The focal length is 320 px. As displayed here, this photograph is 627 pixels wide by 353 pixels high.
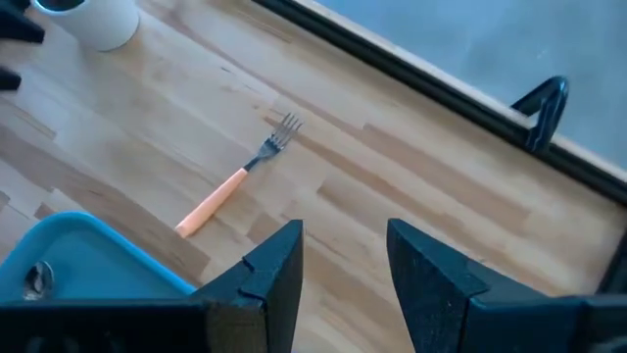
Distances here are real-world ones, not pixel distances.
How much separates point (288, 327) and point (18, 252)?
473 millimetres

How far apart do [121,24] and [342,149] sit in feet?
1.14

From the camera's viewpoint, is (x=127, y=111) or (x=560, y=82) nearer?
(x=560, y=82)

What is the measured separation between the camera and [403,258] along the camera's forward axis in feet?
0.30

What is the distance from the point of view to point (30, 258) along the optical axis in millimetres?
389

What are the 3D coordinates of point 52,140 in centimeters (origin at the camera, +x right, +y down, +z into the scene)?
(-36.4, -4.9, 42.9)

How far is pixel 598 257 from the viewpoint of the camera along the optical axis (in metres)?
0.37

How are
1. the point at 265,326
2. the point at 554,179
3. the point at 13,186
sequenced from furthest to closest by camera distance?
the point at 13,186 > the point at 554,179 > the point at 265,326

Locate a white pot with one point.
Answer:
[99,21]

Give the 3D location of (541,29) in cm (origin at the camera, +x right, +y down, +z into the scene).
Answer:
(95.2, -63.1, 135.3)

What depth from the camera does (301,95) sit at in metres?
0.42

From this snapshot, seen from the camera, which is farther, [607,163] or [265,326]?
[607,163]

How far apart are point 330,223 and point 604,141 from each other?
1.43 metres

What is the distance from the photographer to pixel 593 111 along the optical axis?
127.7cm

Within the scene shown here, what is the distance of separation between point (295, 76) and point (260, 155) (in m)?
0.12

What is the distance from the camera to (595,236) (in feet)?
1.22

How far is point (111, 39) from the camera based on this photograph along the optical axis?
43.5 cm

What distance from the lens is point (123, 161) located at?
1.373ft
